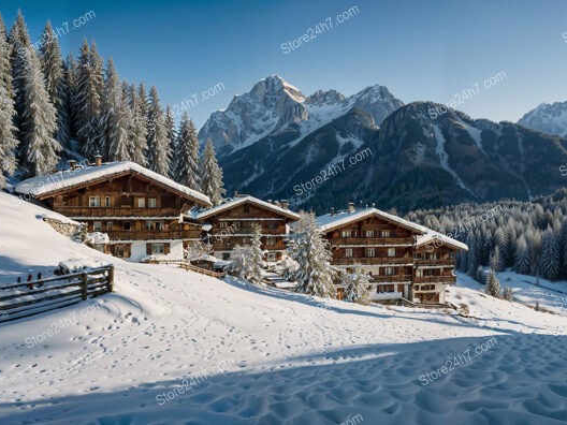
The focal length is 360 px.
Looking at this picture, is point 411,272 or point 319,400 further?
point 411,272

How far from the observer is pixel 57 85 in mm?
51335

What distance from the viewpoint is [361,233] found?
43.4 meters

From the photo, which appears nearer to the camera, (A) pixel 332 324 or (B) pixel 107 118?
(A) pixel 332 324

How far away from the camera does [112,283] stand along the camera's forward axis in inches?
540

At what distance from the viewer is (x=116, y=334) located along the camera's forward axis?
11247 mm

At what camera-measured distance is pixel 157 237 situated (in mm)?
31876

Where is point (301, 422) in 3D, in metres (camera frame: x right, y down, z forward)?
(0.25, 3.09, 5.35)

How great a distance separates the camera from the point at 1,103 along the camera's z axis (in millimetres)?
32396

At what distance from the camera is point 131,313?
1286cm

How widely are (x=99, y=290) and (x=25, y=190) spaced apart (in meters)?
22.1

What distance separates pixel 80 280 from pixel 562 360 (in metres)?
15.4

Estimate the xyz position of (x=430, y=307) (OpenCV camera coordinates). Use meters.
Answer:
(16.29, 10.66, 41.93)

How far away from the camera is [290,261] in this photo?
108ft

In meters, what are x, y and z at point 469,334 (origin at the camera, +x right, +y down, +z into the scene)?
(8.84, 5.83, 18.02)

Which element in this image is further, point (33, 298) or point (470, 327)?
point (470, 327)

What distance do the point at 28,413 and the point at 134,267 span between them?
15482 mm

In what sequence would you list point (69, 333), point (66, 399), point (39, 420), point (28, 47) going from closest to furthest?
point (39, 420) → point (66, 399) → point (69, 333) → point (28, 47)

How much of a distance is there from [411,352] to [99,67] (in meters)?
59.2

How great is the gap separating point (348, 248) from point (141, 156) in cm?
3026

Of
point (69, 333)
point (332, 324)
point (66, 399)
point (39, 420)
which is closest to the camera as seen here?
point (39, 420)

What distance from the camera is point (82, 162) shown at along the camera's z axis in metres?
49.1

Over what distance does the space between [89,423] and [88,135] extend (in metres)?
52.4
